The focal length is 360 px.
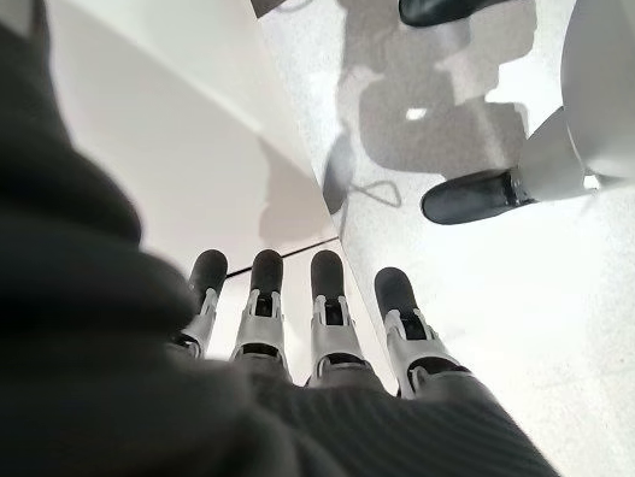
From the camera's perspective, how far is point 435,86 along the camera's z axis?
570mm

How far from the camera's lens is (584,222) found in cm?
51.8

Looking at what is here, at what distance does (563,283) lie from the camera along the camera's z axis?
52.4 centimetres

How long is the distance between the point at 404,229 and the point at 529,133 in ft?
0.659

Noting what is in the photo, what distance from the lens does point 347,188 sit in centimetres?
59.7

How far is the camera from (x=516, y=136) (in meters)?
0.542

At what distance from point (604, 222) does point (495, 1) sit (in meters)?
0.325

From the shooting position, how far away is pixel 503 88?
0.546m

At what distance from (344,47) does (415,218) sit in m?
0.300

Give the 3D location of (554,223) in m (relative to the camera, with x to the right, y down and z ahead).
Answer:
(0.311, -0.018, 0.528)

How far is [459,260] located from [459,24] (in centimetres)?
33.8

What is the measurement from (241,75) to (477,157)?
34.8cm

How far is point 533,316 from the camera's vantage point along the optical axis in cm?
53.2

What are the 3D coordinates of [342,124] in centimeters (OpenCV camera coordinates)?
(3.9, -18.4, 60.4)

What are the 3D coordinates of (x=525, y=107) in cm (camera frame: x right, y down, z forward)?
(27.6, -17.5, 53.8)

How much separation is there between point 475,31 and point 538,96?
0.126 metres

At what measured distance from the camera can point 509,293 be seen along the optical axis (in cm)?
53.9

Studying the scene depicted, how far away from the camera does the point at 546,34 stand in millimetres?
529
